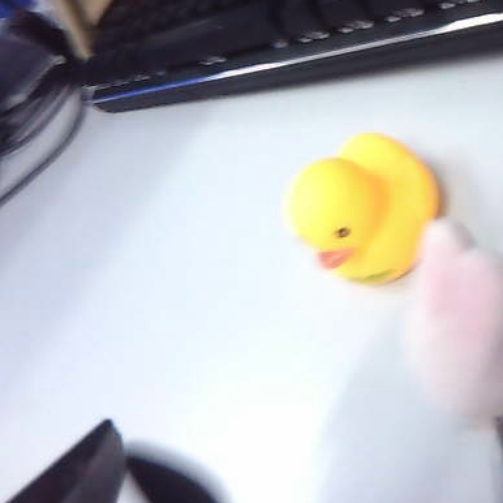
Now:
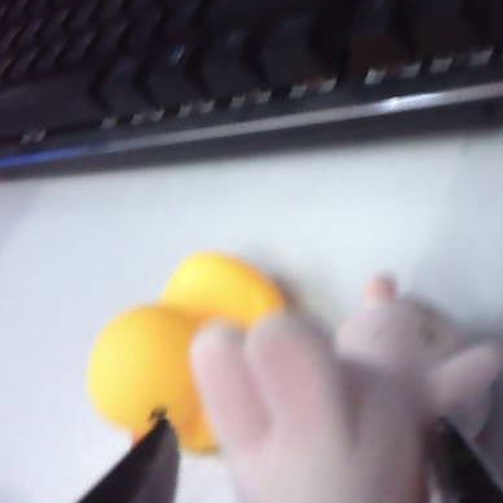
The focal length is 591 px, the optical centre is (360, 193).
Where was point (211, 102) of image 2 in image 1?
[370, 22]
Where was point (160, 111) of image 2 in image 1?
[326, 32]
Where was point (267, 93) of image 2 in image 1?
[421, 8]
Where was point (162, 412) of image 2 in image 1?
[348, 230]
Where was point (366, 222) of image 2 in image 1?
[501, 116]
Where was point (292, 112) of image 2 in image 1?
[443, 23]
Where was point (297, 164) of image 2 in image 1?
[439, 76]
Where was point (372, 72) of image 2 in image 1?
out of view
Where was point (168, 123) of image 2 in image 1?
[334, 39]
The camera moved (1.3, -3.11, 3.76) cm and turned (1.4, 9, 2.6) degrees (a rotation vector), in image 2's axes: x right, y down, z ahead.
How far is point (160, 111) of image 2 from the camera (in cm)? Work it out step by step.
Match in image 1: (326, 32)
Lens distortion: small
Corrected for the turn = (326, 32) rotated by (-1.4, -9, -2.6) degrees = (225, 48)
Shift in x = 225 − 160 = 65 px
Pixels from centre = 225 − 360 = -135 px
Depth = (focal length × move right − pixels from centre × move ahead) ÷ shift = (591 × 1.3 − (-135) × 3.76) ÷ 65 = (768.3 − (-507.6)) ÷ 65 = 1275.9 ÷ 65 = 19.6 cm
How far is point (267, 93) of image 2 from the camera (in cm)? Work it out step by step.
Match in image 1: (421, 8)
Lens distortion: small
Corrected for the turn = (421, 8) rotated by (-1.4, -9, -2.6) degrees = (320, 24)
Shift in y = 24 − 93 = -69 px
Pixels from centre = 24 − 193 = -169 px
Depth = (focal length × move down − pixels from centre × move ahead) ÷ shift = (591 × (-3.11) − (-169) × 3.76) ÷ (-69) = (-1838.01 − (-635.44)) ÷ (-69) = -1202.57 ÷ (-69) = 17.4 cm
